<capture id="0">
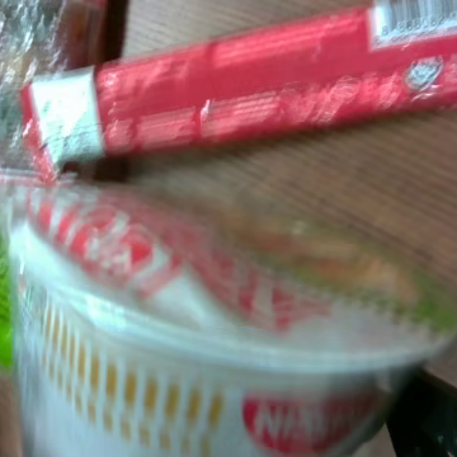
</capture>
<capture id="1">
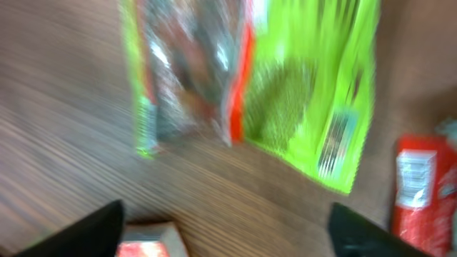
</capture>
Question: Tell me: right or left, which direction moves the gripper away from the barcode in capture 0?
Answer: left

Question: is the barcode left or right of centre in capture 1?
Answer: right

